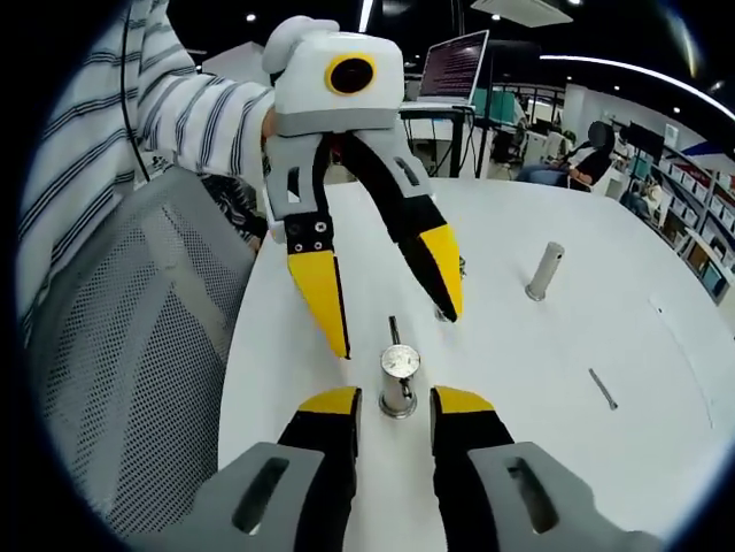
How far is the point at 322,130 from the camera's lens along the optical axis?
0.120 meters

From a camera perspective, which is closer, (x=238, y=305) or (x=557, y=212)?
(x=238, y=305)

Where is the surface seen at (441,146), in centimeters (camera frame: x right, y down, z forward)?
(51.5, -118.5, 186.1)

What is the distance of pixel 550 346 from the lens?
18.3 cm

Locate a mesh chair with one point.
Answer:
(128,346)

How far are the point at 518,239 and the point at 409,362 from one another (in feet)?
0.982

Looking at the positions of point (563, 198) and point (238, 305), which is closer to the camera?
point (238, 305)

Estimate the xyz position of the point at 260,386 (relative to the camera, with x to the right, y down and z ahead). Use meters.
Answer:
(-0.097, 0.083, 0.163)

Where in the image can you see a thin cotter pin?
(393,331)

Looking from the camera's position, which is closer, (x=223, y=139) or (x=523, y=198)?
(x=223, y=139)

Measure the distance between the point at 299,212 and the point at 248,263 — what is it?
22.6 cm

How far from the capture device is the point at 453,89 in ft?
1.596

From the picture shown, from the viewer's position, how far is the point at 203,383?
0.551ft

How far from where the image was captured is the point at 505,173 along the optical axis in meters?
3.042

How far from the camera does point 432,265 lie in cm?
11.6

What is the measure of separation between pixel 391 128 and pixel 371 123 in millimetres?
15

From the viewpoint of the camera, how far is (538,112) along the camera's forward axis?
358.5cm

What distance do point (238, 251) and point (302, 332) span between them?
0.161 metres

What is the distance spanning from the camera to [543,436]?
0.123 meters
